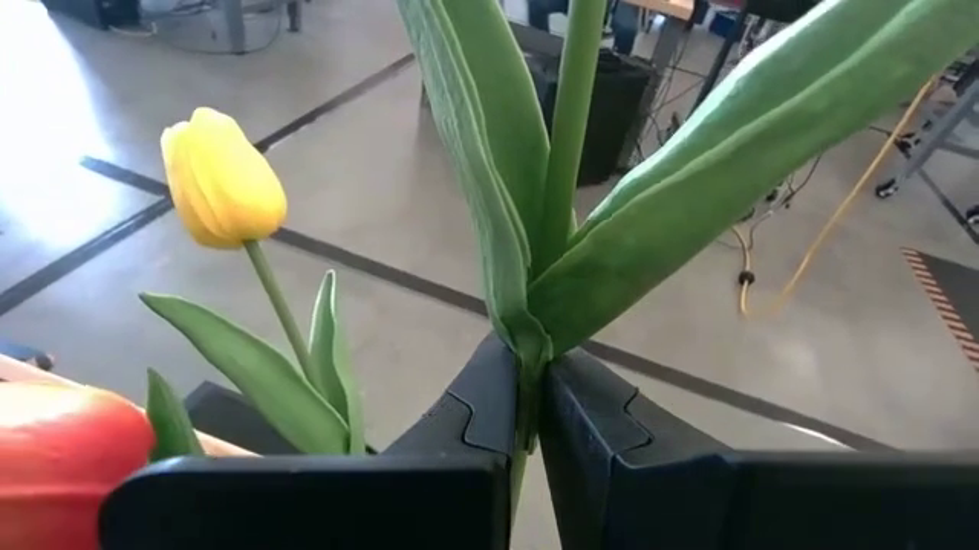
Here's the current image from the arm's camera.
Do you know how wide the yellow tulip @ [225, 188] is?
roughly 32 mm
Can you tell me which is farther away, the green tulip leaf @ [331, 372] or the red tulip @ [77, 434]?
the green tulip leaf
